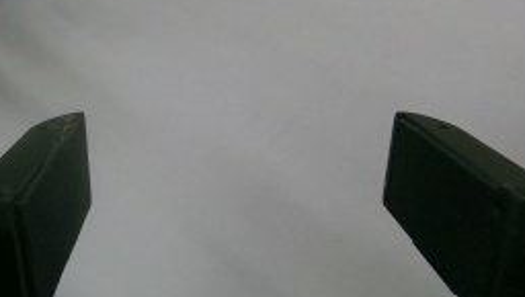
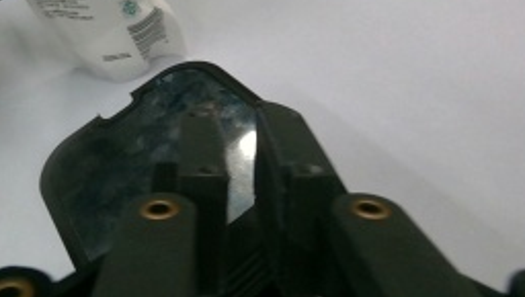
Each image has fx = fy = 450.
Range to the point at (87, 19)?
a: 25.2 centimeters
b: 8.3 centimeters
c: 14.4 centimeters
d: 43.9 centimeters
a
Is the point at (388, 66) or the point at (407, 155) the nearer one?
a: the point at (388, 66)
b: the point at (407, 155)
b
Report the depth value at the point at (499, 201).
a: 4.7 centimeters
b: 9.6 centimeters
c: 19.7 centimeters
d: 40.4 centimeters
c
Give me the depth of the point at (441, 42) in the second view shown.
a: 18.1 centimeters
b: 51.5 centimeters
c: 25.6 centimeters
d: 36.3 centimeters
c
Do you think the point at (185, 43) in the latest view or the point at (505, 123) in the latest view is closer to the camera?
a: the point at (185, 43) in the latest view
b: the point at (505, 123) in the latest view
b
